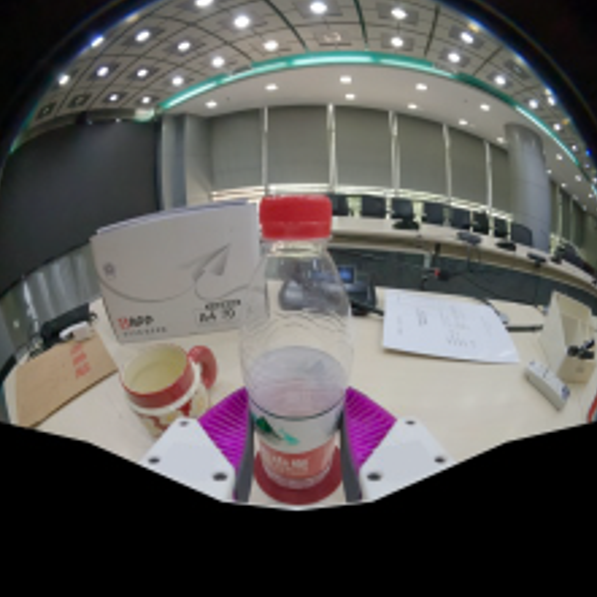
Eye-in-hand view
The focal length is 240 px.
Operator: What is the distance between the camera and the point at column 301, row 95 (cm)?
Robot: approximately 311.6 centimeters
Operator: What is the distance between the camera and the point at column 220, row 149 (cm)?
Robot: approximately 416.5 centimeters
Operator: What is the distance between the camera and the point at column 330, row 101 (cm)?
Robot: approximately 338.0 centimeters
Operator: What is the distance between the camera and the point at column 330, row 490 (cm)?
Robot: approximately 16.0 centimeters
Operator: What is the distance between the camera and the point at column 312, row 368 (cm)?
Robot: approximately 10.5 centimeters
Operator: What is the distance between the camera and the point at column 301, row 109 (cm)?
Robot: approximately 372.0 centimeters
